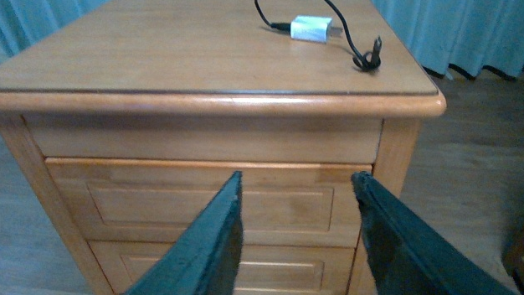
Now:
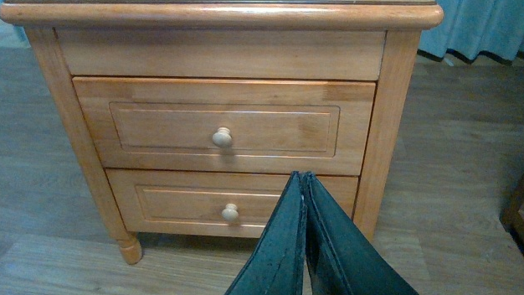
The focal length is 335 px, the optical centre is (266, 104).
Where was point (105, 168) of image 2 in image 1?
[87, 240]
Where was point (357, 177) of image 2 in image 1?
[353, 248]
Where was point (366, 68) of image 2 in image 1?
[361, 152]
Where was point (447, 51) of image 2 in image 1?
[449, 66]
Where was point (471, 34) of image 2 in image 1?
[474, 51]
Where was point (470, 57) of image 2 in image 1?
[473, 73]
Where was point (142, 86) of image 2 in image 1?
[121, 168]
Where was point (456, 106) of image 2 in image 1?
[457, 128]
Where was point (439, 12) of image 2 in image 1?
[441, 103]
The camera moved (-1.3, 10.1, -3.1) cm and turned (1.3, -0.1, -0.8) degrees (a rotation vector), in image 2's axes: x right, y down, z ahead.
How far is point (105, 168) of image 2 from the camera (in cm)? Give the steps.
Match in image 1: (87, 240)
Lens distortion: small
With the camera's turn undone = (87, 240) rotated by (-1.3, 0.1, 0.8) degrees = (84, 246)
Disparity in y = 246 - 168 = 78 px
Pixels from centre = 246 - 104 = 142 px
Depth = (focal length * move down - pixels from centre * move ahead) / disparity = (335 * 10.1 - 142 * (-3.1)) / 78 = (3383.5 - (-440.2)) / 78 = 3823.7 / 78 = 49.0 cm
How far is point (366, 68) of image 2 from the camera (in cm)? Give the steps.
Match in image 1: (361, 152)
Lens distortion: small
With the camera's turn undone = (361, 152) rotated by (-1.3, 0.1, 0.8) degrees = (361, 161)
Disparity in y = 161 - 68 = 93 px
Pixels from centre = 161 - 104 = 57 px
Depth = (focal length * move down - pixels from centre * move ahead) / disparity = (335 * 10.1 - 57 * (-3.1)) / 93 = (3383.5 - (-176.7)) / 93 = 3560.2 / 93 = 38.3 cm
